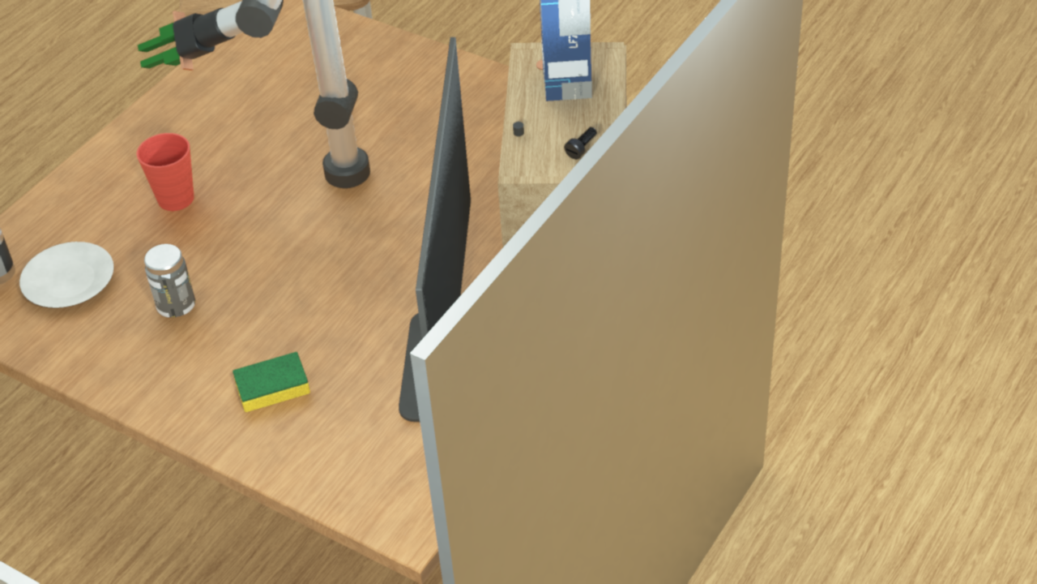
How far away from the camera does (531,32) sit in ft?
14.627

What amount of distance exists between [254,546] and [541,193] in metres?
1.218

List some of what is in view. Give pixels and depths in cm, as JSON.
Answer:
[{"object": "bolt", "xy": [579, 143], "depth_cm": 243.8}, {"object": "plate", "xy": [66, 274], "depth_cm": 267.6}]

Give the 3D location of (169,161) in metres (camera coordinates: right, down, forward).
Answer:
(-0.584, -0.219, 2.783)

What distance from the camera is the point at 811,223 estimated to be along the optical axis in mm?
3878

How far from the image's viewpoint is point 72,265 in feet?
8.825

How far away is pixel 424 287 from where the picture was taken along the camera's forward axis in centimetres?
204.3

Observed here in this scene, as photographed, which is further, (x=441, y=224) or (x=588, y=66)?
(x=588, y=66)

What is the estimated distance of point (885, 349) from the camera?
3589 millimetres

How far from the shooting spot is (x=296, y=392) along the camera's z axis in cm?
245.9

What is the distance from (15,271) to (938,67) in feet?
8.257

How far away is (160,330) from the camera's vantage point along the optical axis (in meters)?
2.582

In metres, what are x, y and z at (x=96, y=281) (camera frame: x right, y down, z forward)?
(-0.675, -0.017, 2.656)

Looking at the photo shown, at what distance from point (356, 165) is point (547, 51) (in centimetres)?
45.5

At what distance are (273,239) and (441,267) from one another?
0.583 m

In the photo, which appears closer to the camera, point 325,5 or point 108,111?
point 325,5

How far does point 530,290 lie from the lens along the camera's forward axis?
205.8cm
